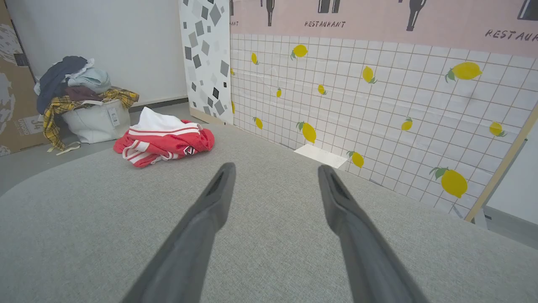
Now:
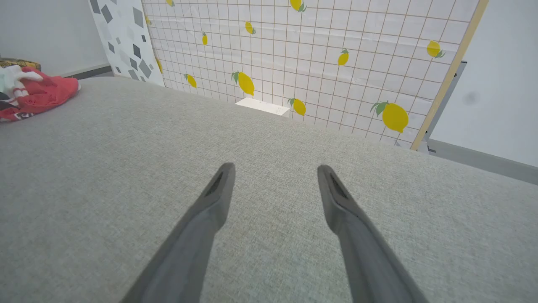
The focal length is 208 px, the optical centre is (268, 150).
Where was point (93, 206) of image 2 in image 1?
[280, 240]
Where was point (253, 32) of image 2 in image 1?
[324, 93]
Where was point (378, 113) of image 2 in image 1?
[437, 177]
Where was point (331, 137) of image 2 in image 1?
[419, 209]
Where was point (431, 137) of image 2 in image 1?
[489, 204]
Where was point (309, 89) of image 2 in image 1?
[370, 145]
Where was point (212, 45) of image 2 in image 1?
[284, 98]
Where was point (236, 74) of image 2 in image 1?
[301, 123]
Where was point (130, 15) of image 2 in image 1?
[217, 65]
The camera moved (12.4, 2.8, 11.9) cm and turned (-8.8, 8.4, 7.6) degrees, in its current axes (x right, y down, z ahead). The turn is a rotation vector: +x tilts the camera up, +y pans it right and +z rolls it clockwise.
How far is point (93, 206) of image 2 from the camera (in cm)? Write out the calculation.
Same point in image 1: (280, 240)
Lens distortion: small
With the camera's turn undone = (280, 240) rotated by (8.8, -8.4, -7.6) degrees = (259, 204)
Disparity in x = 259 − 93 = 166 px
Pixels from centre = 259 − 268 = -9 px
Depth = (focal length × move right − pixels from centre × move ahead) ÷ disparity = (208 × 12.4 − (-9) × 11.9) ÷ 166 = (2579.2 − (-107.1)) ÷ 166 = 2686.3 ÷ 166 = 16.2 cm
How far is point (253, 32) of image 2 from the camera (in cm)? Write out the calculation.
Same point in image 1: (324, 93)
Lens distortion: small
With the camera's turn undone = (324, 93) rotated by (8.8, -8.4, -7.6) degrees = (284, 54)
Disparity in x = 284 − 253 = 31 px
Pixels from centre = 284 − 268 = 16 px
Depth = (focal length × move right − pixels from centre × move ahead) ÷ disparity = (208 × 12.4 − 16 × 11.9) ÷ 31 = (2579.2 − 190.4) ÷ 31 = 2388.8 ÷ 31 = 77.1 cm
